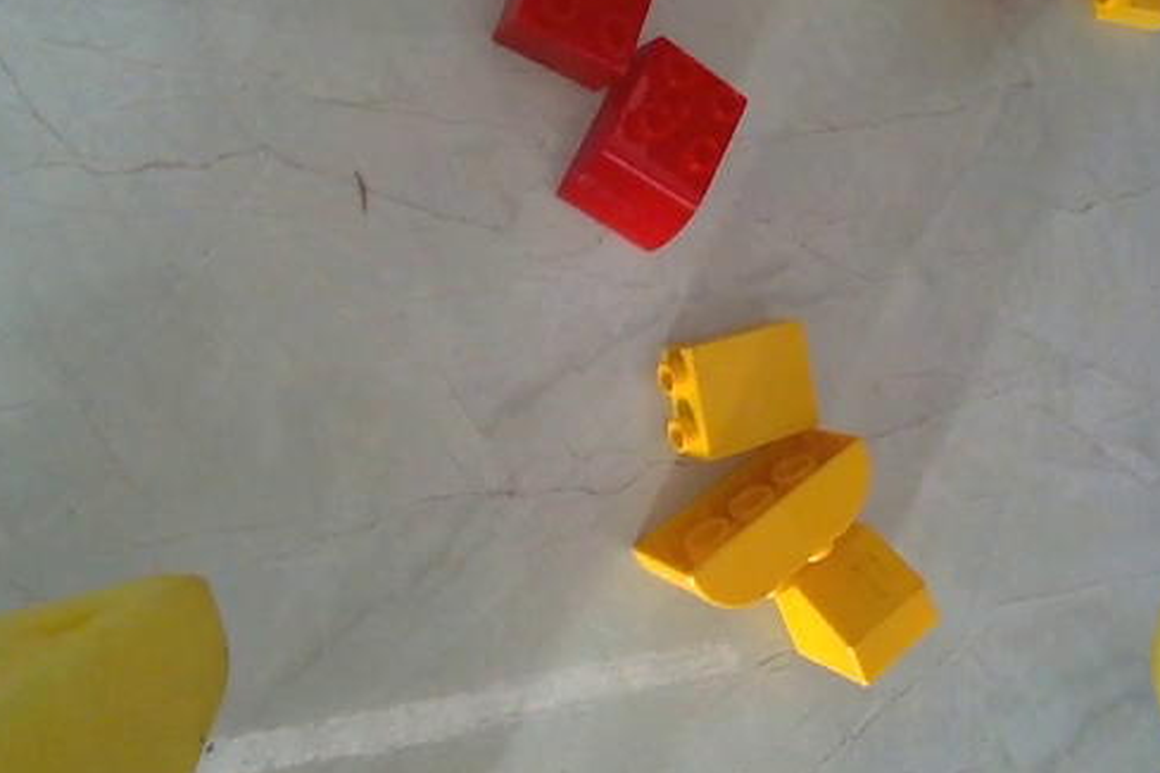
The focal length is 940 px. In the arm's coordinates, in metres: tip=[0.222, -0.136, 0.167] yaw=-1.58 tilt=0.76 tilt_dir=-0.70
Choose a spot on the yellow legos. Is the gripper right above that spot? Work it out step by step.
Yellow legos: at (752, 517)
Spot straight below the gripper: (355, 475)
Offset right in the picture ~ 0.095 m
Offset up in the picture ~ -0.014 m
Picture right, in the arm's axes = (cos(yaw), sin(yaw)) = (cos(-1.58), sin(-1.58)) = (-0.009, -1.000)
Picture up, in the arm's axes = (-sin(yaw), cos(yaw)) = (1.000, -0.009)
Move = offset right * picture right + offset up * picture up = 0.095 * (-0.009, -1.000) + (-0.014) * (1.000, -0.009) = (-0.015, -0.095) m
New position = tip + move = (0.222, -0.136) + (-0.015, -0.095) = (0.207, -0.231) m
Length of the move = sqrt((-0.015)**2 + (-0.095)**2) = 0.096 m
Lined up (within 0.02 m)? 0.096 >= 0.02, so no
